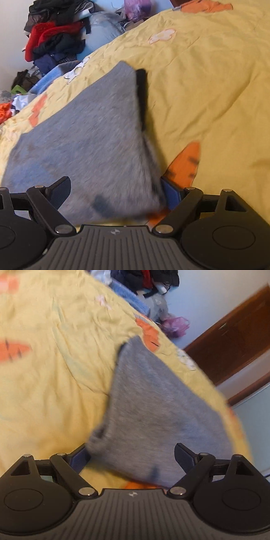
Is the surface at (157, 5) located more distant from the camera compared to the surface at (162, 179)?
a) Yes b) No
a
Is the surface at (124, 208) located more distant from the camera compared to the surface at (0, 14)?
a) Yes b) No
b
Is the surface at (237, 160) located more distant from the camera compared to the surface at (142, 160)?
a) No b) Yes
a
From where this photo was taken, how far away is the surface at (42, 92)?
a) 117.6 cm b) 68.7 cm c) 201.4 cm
b
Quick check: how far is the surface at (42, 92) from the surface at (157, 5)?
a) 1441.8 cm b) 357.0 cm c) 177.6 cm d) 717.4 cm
c
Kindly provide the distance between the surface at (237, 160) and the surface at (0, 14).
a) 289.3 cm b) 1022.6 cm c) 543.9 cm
a
